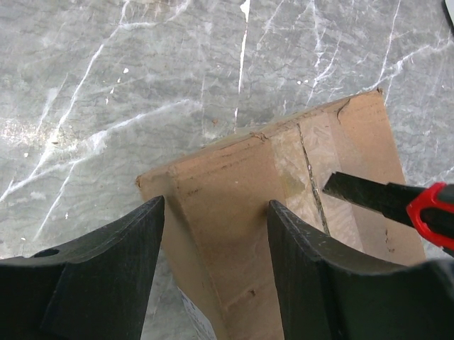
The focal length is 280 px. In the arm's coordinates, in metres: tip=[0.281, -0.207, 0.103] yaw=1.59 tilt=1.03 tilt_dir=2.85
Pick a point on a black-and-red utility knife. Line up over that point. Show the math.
Black-and-red utility knife: at (424, 209)
Where the gripper would land: (215, 204)
Gap right in the picture: about 0.077 m
Gap up in the picture: about 0.001 m
Picture right, in the arm's axes = (cos(yaw), sin(yaw)) = (cos(1.59), sin(1.59)) = (-0.019, 1.000)
Picture up, in the arm's axes = (-sin(yaw), cos(yaw)) = (-1.000, -0.019)
Move = gap right * picture right + gap up * picture up = 0.077 * (-0.019, 1.000) + 0.001 * (-1.000, -0.019) = (-0.002, 0.077) m
New position = tip + move = (0.281, -0.207) + (-0.002, 0.077) = (0.279, -0.130) m
Length of the move = sqrt((-0.002)^2 + 0.077^2) = 0.077 m
Lined up to begin with (within 0.02 m)? 0.077 >= 0.02, so no
